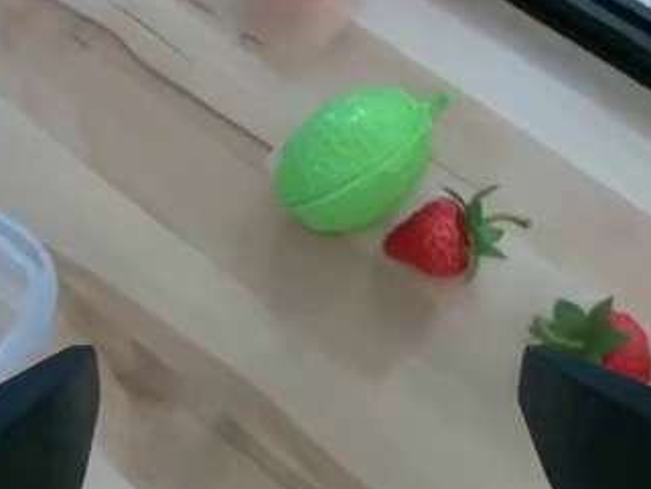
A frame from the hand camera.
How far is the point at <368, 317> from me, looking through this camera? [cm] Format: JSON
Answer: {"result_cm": 27.5}
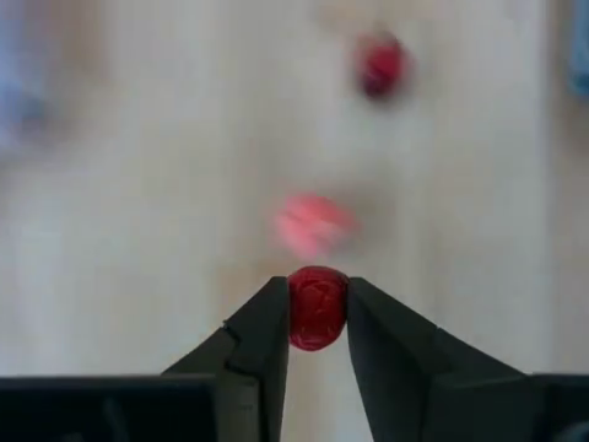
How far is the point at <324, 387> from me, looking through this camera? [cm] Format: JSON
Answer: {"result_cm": 16.8}
